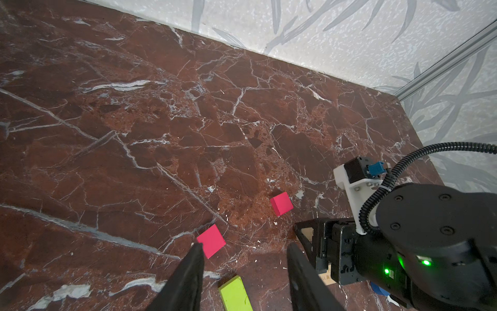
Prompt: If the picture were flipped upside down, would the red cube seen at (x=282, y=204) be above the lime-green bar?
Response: no

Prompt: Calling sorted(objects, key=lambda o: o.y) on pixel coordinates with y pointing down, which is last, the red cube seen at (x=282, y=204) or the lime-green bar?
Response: the lime-green bar

